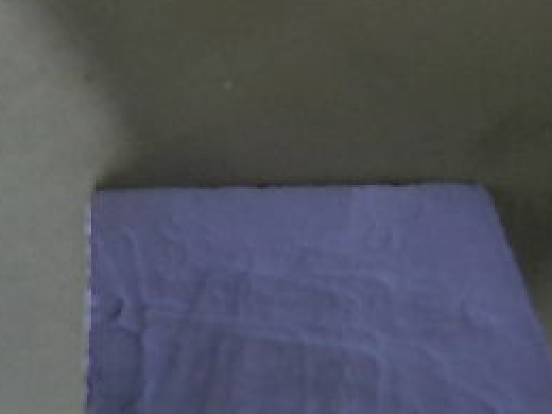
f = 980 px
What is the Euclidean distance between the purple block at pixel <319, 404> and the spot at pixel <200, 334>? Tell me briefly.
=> Roughly 19 mm in a straight line.
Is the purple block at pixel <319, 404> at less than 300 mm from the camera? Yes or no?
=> Yes
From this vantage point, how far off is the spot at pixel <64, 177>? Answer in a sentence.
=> It's roughly 148 mm from the lens.
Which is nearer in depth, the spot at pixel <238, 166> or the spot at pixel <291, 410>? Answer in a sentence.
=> The spot at pixel <291, 410> is closest.
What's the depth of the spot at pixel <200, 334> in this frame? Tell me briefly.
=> 131 mm, roughly.
